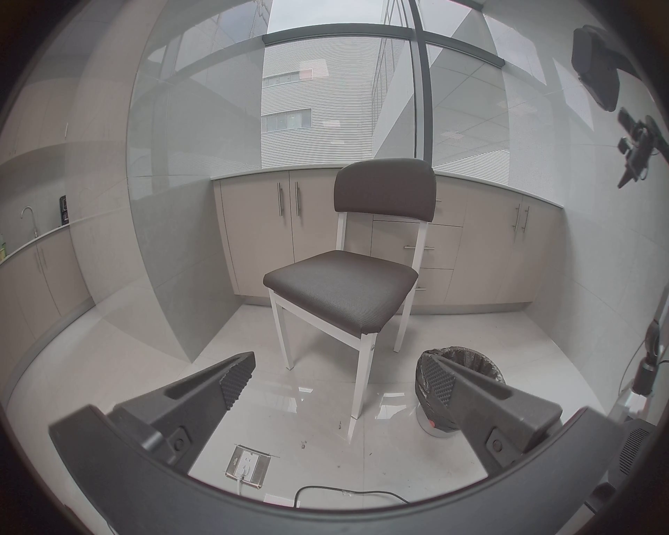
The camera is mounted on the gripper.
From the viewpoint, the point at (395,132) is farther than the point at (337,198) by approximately 31.4 centimeters.
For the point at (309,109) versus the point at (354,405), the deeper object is the point at (309,109).
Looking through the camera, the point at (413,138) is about 101.3 centimeters away.
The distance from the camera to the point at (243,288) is 99.5 centimeters.
